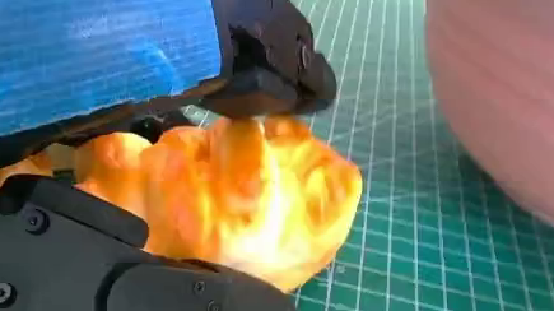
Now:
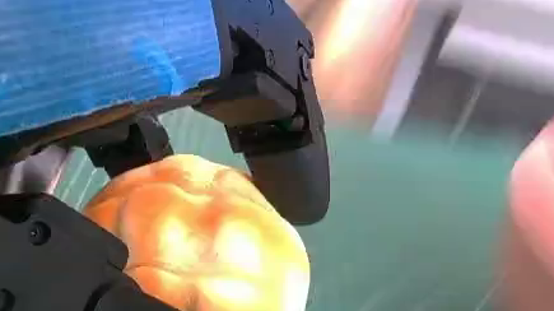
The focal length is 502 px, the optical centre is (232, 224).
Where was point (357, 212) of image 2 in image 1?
[365, 20]
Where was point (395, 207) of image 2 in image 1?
[411, 22]
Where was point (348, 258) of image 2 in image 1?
[337, 46]
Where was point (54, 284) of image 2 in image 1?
on the gripper
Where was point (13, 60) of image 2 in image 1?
on the gripper
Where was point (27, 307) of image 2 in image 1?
on the gripper
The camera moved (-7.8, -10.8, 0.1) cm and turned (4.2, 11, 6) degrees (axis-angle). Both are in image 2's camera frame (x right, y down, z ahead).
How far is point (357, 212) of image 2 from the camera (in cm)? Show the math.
In image 1: (365, 20)
Lens distortion: small
Corrected for the turn = (365, 20) rotated by (-4.2, -11, -6) degrees = (245, 59)
Parallax in y = 59 - 212 = -153 px
Pixels from centre = 59 - 224 = -165 px
Depth = (focal length × move down - pixels from centre × move ahead) / parallax = (502 × (-10.8) - (-165) × 0.1) / (-153) = (-5421.6 - (-16.5)) / (-153) = -5405.1 / (-153) = 35.3 cm
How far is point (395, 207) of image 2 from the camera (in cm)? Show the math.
In image 1: (411, 22)
Lens distortion: small
Corrected for the turn = (411, 22) rotated by (-4.2, -11, -6) degrees = (287, 60)
Parallax in y = 60 - 207 = -147 px
Pixels from centre = 60 - 224 = -164 px
Depth = (focal length × move down - pixels from centre × move ahead) / parallax = (502 × (-10.8) - (-164) × 0.1) / (-147) = (-5421.6 - (-16.4)) / (-147) = -5405.2 / (-147) = 36.8 cm
